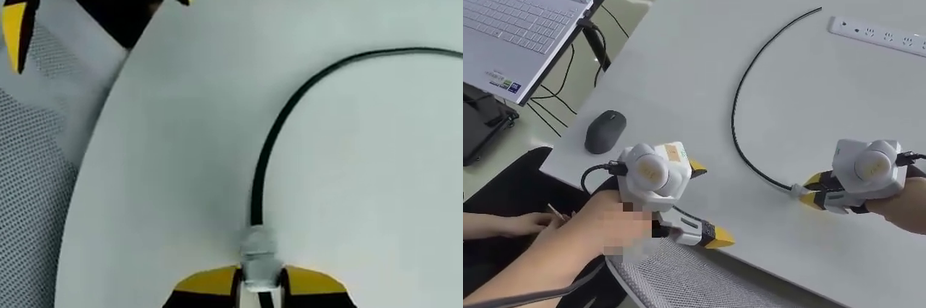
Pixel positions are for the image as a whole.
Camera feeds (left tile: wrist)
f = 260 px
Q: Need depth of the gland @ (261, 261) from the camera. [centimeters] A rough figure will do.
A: 11cm
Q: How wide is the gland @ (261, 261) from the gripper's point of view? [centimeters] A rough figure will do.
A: 2cm
